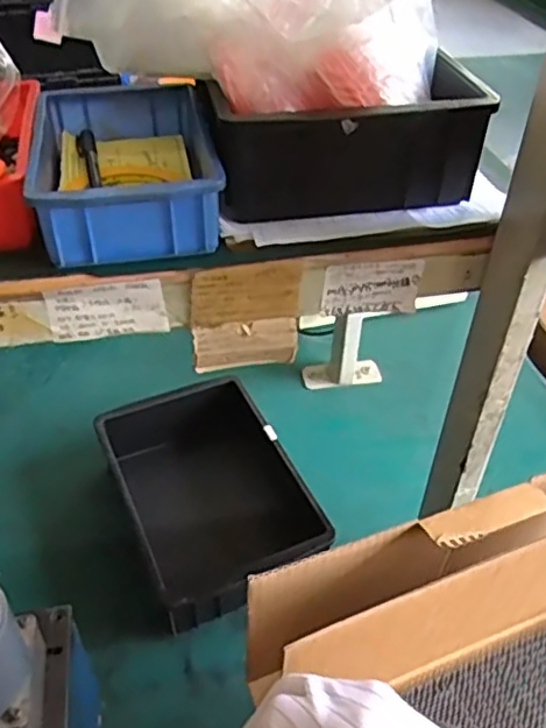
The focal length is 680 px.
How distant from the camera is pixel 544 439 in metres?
0.933

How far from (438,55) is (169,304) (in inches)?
11.42

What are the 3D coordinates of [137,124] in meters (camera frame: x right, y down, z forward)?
(-0.121, -0.215, 0.607)

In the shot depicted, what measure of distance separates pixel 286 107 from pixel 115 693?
579 millimetres

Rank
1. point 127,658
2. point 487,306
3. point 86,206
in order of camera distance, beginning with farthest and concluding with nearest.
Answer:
point 127,658 > point 487,306 > point 86,206

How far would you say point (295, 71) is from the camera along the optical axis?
1.537 feet

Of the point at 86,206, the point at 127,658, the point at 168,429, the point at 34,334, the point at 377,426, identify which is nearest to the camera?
the point at 86,206

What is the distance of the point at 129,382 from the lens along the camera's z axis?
1.030m

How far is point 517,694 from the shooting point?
0.514m

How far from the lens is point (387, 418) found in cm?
99.7

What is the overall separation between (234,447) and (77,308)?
444 mm

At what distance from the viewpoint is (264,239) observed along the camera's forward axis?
509 millimetres

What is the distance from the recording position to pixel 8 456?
3.192ft

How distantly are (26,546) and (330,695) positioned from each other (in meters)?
0.579

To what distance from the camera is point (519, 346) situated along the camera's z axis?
542 mm

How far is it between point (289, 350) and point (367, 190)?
0.142m

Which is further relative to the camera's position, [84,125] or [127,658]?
[127,658]

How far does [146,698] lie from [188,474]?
278 mm

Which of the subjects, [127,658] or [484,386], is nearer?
[484,386]

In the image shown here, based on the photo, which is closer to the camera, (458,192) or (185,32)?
(185,32)

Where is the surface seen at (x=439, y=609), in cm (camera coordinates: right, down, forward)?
(10.5, 15.5, 43.5)

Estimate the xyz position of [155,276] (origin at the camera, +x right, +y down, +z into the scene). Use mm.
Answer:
(-84, -63, 489)

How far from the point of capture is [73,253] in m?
0.474
